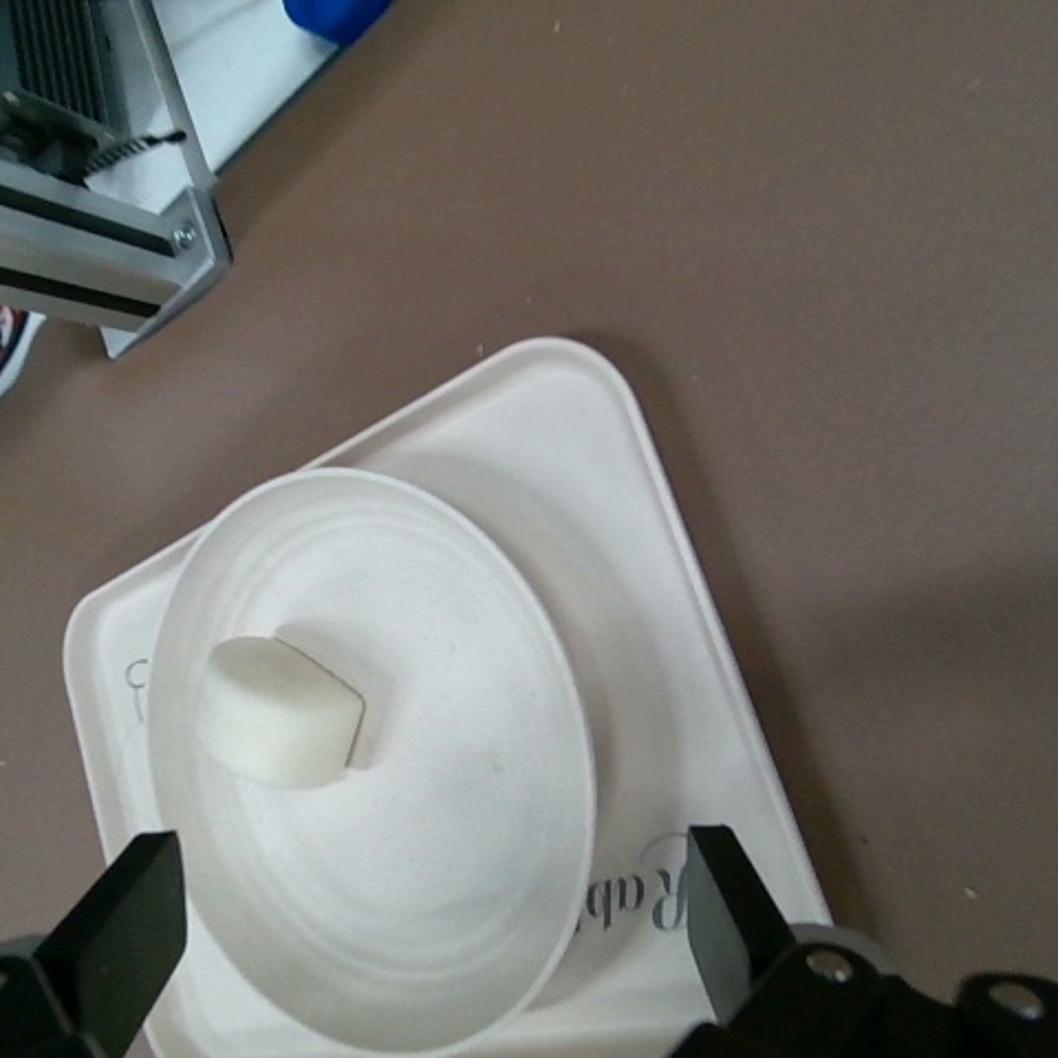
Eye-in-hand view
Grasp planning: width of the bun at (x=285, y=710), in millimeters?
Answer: 53 millimeters
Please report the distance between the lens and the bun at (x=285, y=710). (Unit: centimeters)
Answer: 27.5 centimeters
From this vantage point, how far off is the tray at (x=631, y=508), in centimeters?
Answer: 25.5 centimeters
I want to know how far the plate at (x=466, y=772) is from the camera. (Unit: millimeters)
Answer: 286 millimeters
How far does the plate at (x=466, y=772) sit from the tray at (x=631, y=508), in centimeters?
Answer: 10.6 centimeters
